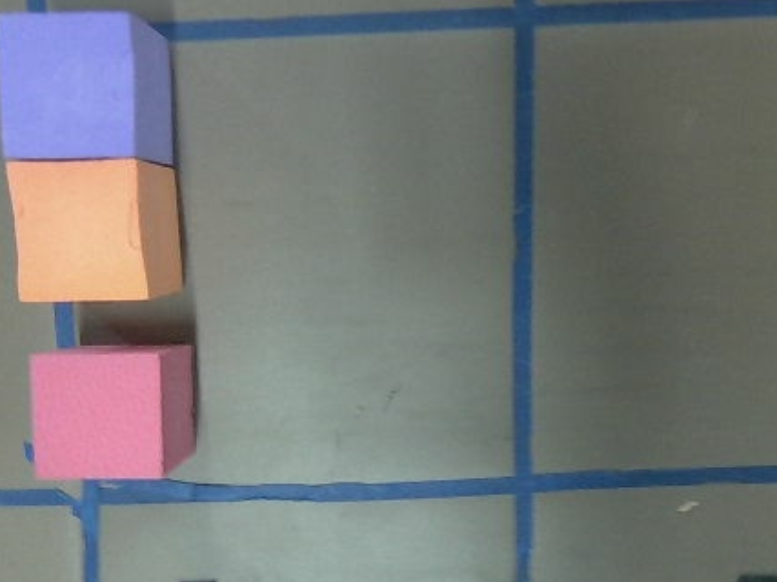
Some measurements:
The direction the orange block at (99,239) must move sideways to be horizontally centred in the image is right.
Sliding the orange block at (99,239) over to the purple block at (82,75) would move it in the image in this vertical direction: up.
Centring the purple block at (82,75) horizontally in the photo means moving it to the right.
